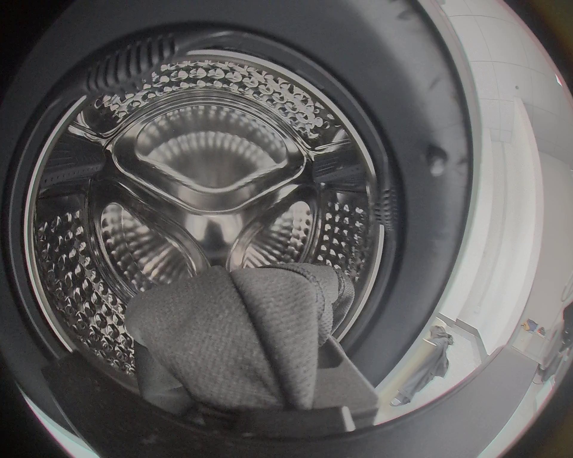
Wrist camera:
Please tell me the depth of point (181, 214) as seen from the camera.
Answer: 0.225 metres
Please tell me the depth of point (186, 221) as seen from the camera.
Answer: 0.228 metres
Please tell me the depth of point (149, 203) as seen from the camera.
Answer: 0.207 metres
